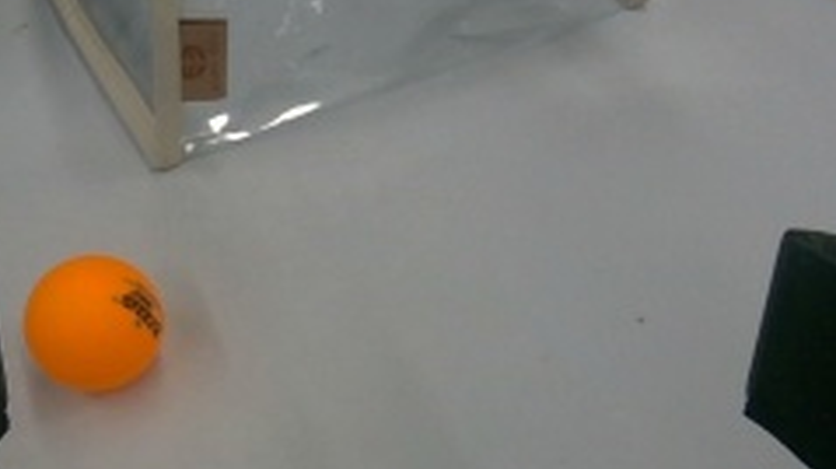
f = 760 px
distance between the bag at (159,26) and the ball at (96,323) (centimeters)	10.7
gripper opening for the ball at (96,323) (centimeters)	3.8
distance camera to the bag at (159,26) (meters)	0.255
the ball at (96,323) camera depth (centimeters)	21.0
